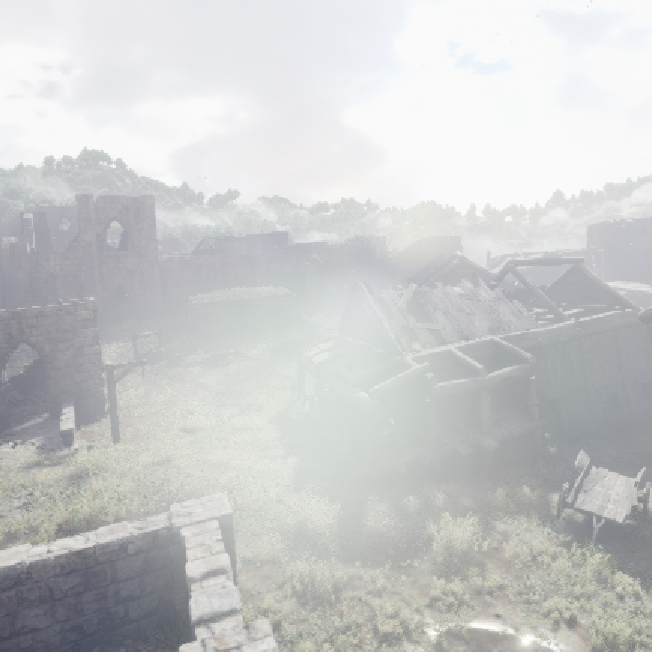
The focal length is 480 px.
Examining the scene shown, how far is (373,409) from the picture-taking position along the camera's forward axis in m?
17.1

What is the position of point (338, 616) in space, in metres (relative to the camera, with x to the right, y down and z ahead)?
(0.39, 6.56, 11.92)

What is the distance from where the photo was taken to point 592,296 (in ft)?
86.5

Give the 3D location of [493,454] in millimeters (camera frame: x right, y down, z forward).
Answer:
(7206, 5407, 20489)

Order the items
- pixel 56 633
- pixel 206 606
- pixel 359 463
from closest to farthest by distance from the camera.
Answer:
pixel 206 606
pixel 56 633
pixel 359 463

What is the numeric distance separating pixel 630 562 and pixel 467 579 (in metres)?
4.59

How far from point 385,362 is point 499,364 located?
208 inches

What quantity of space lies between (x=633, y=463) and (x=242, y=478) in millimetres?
15467

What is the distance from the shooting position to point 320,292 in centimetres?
5831

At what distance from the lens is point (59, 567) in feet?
36.7

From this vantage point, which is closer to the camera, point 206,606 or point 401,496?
point 206,606

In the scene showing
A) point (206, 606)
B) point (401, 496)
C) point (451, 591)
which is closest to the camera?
point (206, 606)

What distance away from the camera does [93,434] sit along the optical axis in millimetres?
23667

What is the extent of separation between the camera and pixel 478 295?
2395cm

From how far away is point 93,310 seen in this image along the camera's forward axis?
2508 cm

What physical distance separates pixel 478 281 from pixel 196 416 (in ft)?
51.2

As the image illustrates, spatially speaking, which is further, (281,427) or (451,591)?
(281,427)

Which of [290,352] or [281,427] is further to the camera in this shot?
[290,352]

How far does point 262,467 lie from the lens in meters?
18.2

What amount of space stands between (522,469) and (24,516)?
16.7m

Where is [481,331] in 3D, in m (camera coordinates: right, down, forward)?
(7.33, 0.22, 21.95)

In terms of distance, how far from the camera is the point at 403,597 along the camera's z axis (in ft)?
40.6

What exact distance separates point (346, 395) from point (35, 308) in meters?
15.2
